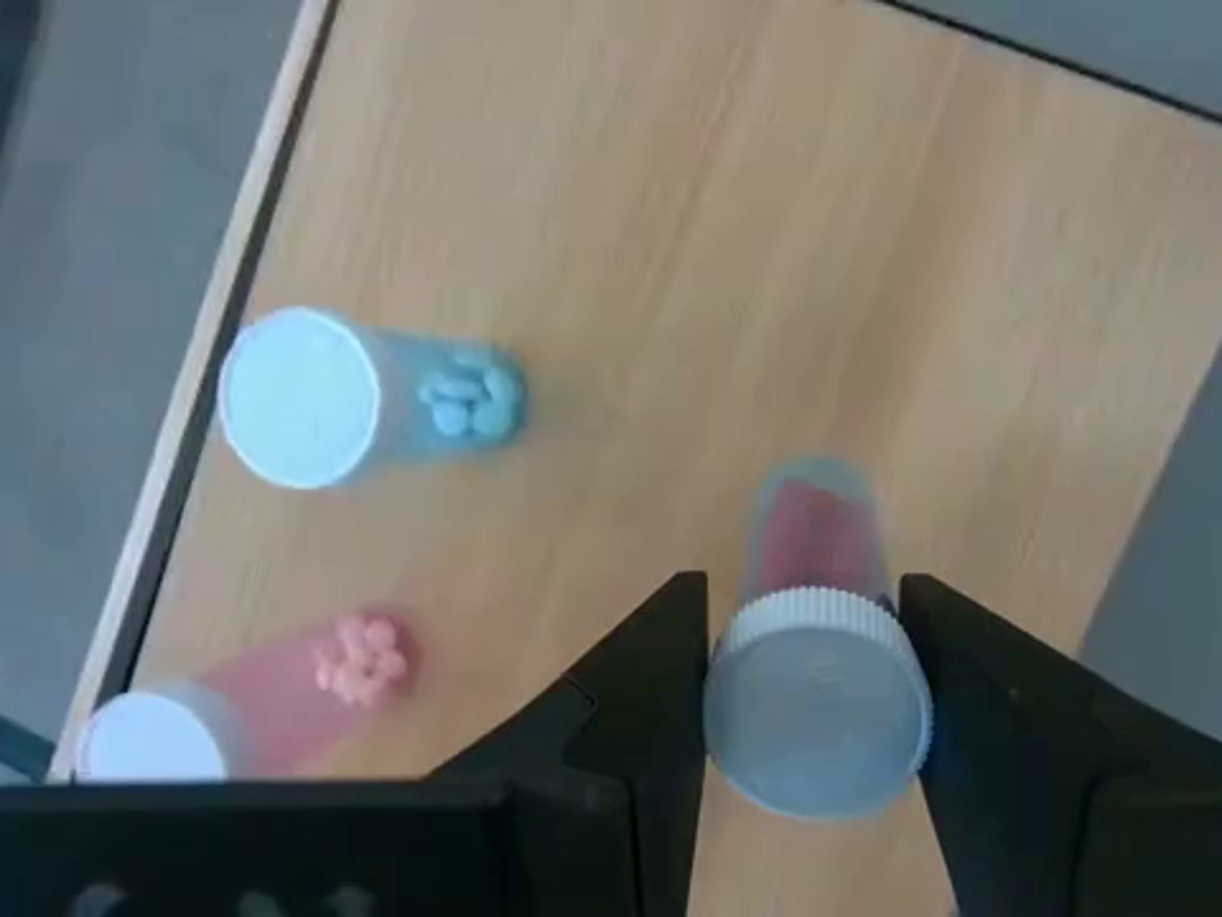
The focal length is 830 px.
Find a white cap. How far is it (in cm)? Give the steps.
Location: (815, 683)
Endpoints: (817, 589), (817, 818)
Span in pixels = 818 − 589 = 229 px
Physical span ≈ 2.5 cm
Depth = focal length × physical span ÷ span in pixels = 830 × 2.5 ÷ 229 = 9.1 cm
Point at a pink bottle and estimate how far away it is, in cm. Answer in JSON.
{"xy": [232, 724], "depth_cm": 13.1}
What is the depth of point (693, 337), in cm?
17.2
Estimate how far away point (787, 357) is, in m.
0.170
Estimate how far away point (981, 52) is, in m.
0.160
